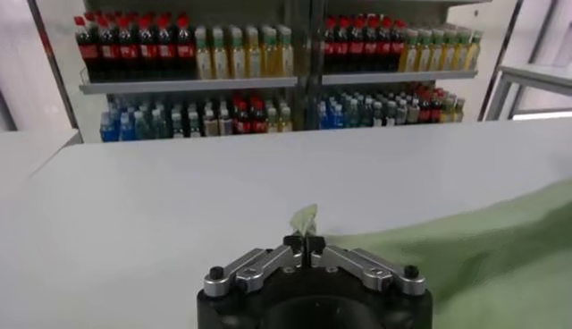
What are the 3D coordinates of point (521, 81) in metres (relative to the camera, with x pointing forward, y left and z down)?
(1.285, -1.030, -0.379)

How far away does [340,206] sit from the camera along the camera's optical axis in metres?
0.396

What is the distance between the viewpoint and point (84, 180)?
42.4cm

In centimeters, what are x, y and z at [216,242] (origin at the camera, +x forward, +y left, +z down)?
(32.9, 8.1, 8.4)

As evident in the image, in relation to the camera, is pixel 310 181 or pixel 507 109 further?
pixel 507 109

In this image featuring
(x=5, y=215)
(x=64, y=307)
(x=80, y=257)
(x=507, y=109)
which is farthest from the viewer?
(x=507, y=109)

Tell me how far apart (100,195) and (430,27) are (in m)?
1.668

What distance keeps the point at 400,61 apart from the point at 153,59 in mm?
1152

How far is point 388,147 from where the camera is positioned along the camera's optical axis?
54.5 centimetres

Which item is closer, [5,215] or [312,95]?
[5,215]

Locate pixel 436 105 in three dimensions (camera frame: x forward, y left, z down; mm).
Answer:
(1576, -798, -337)

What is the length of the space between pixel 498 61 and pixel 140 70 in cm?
166.3

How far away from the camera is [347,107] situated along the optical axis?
1.501 metres

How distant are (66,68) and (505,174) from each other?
150.1 centimetres

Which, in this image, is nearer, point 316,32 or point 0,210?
point 0,210

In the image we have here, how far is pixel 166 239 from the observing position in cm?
33.1

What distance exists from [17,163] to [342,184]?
510 mm

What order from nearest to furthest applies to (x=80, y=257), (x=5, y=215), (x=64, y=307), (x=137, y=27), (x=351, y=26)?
(x=64, y=307)
(x=80, y=257)
(x=5, y=215)
(x=137, y=27)
(x=351, y=26)

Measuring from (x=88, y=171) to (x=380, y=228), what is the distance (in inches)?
17.08

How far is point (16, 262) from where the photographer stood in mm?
297

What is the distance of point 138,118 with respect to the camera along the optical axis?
4.179 feet

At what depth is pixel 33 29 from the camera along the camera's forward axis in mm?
1602

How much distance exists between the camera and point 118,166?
45.8 cm
